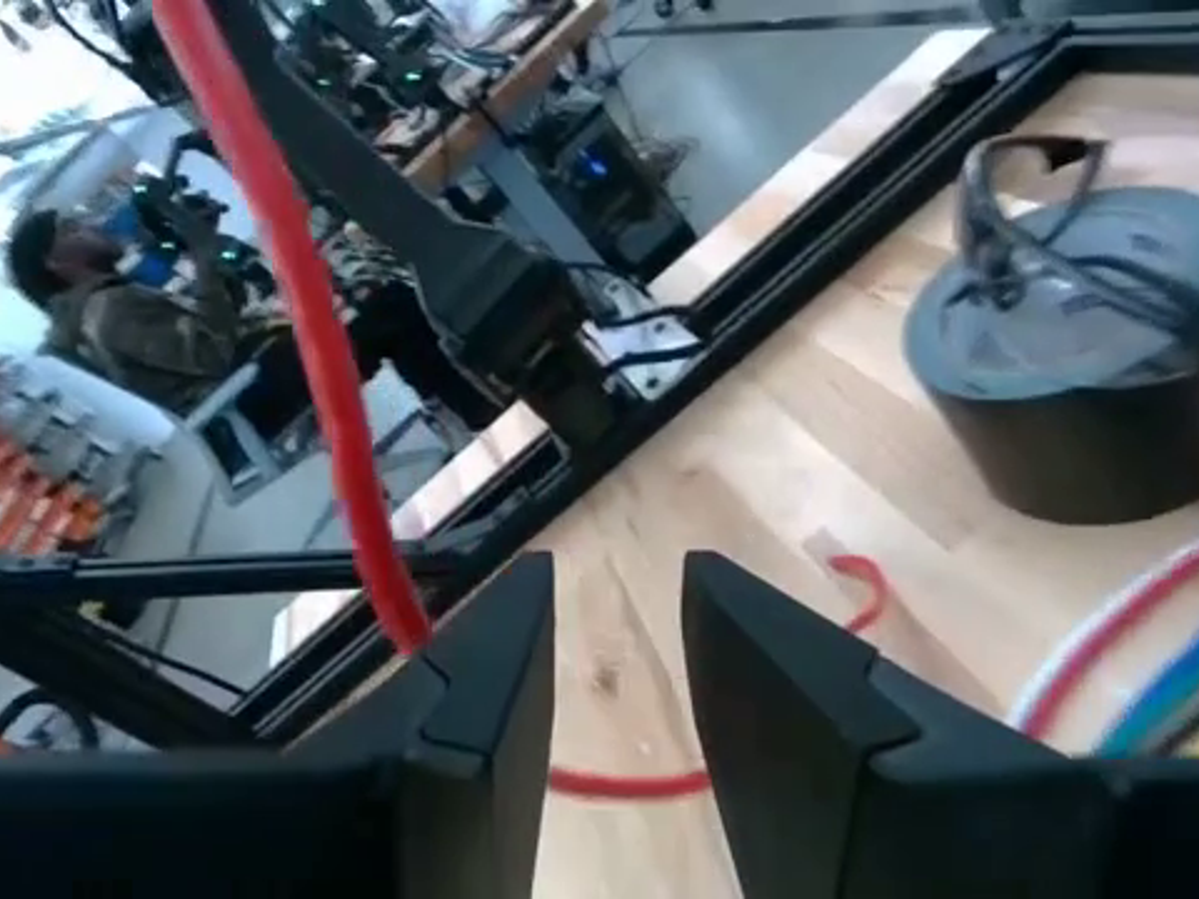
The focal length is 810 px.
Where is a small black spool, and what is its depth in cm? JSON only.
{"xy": [1110, 408], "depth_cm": 25.4}
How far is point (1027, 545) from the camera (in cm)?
31.3
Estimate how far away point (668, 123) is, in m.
3.488
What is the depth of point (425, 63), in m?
2.014
